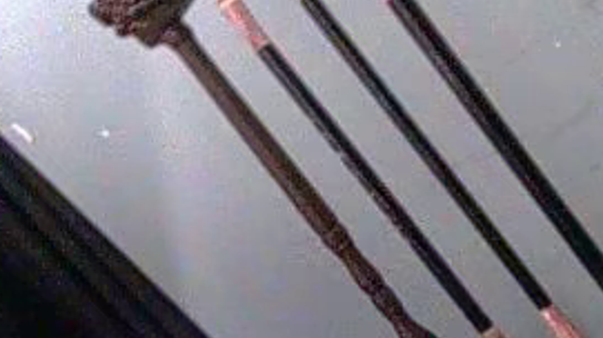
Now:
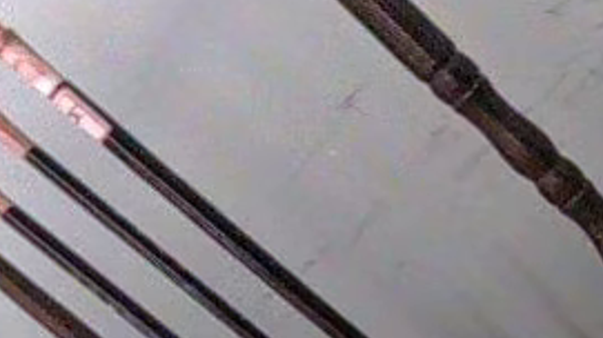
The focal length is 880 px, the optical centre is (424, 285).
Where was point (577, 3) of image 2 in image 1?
out of view
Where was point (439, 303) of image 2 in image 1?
out of view
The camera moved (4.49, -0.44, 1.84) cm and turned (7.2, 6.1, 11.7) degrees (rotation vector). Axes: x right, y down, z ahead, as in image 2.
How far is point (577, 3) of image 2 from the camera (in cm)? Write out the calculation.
Same point in image 1: out of view, so can't triangulate
Depth by eye ≈ 32.4 cm
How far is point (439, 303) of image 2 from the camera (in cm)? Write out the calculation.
Same point in image 1: out of view, so can't triangulate
Depth by eye ≈ 47.8 cm
